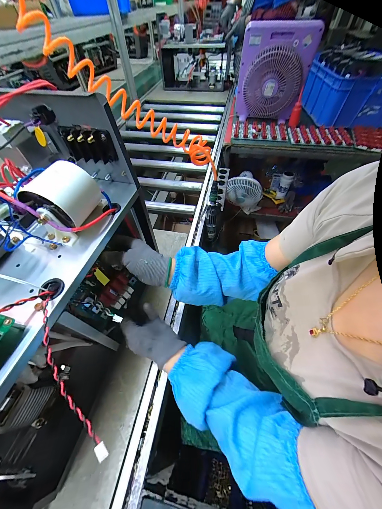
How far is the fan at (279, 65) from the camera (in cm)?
90.7
